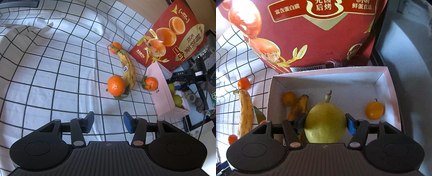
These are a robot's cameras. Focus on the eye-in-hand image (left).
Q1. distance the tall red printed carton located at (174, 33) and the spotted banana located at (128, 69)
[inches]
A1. 9.7 inches

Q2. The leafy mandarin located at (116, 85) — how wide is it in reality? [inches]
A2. 1.4 inches

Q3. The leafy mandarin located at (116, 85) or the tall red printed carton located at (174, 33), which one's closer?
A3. the leafy mandarin

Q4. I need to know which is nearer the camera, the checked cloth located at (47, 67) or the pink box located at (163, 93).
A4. the checked cloth

